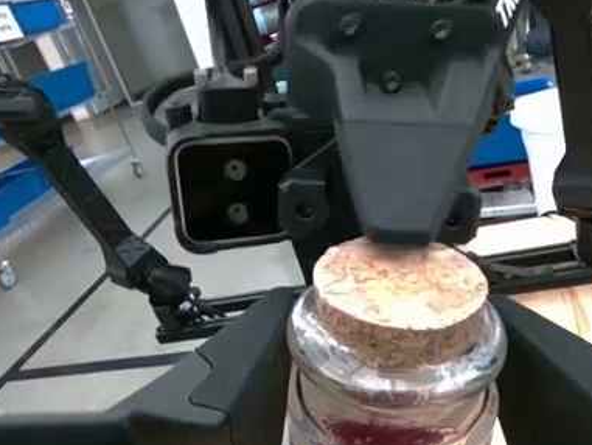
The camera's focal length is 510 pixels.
**Question:** Does the camera see the point at (572, 45) at a greater distance than the point at (45, 374)?
**Answer:** No.

**Question:** Of the two, the cork stopper near (400, 294) and the point at (70, 399), which one is farther back? Answer in a sentence.
**Answer:** Between the cork stopper near (400, 294) and the point at (70, 399), the one lying at greater depth is the point at (70, 399).

**Question:** Determine whether the point at (456, 69) or the point at (316, 416) is closer to the camera. Answer in a sentence.
**Answer:** Of the point at (456, 69) and the point at (316, 416), nearest the camera position is the point at (316, 416).

